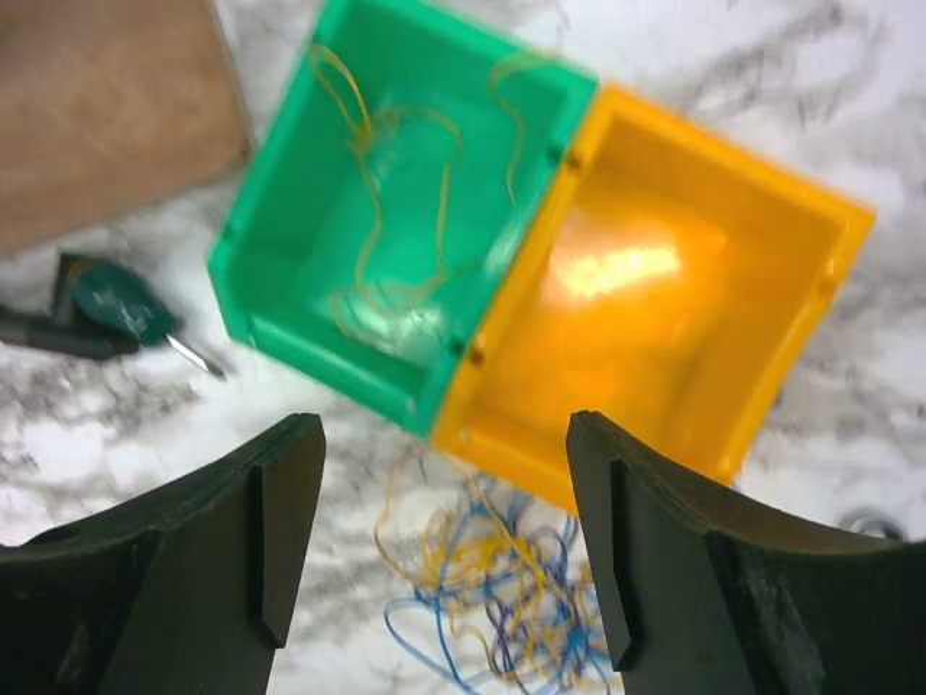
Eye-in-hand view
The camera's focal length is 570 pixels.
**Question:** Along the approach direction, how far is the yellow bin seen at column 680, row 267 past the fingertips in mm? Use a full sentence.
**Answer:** The forward offset of the yellow bin seen at column 680, row 267 from the gripper's fingertips along the gripper's axis is 145 mm.

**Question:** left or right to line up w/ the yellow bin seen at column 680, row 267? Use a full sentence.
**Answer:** In this image, the yellow bin seen at column 680, row 267 sits on the gripper's right.

